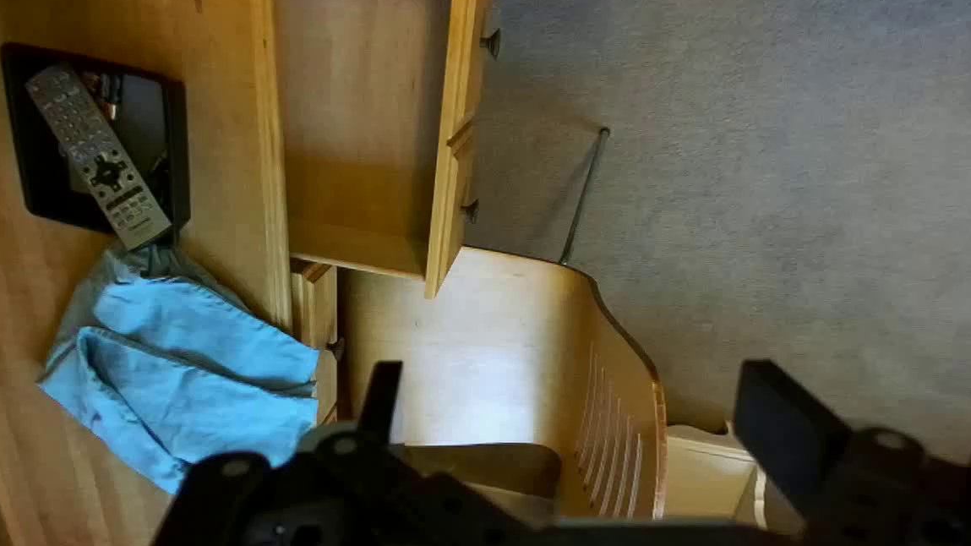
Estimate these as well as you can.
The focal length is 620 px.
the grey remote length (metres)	0.189
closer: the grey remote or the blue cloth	grey remote
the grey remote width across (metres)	0.049
